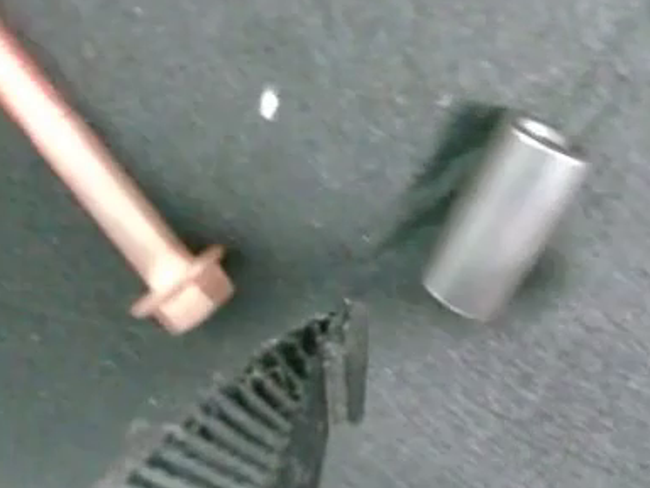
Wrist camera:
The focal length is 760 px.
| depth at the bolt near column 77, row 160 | 16.9 cm |
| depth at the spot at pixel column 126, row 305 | 18.7 cm |
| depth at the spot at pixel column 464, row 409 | 17.4 cm |
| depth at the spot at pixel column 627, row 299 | 15.3 cm |
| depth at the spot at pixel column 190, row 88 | 16.0 cm |
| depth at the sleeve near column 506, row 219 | 15.2 cm |
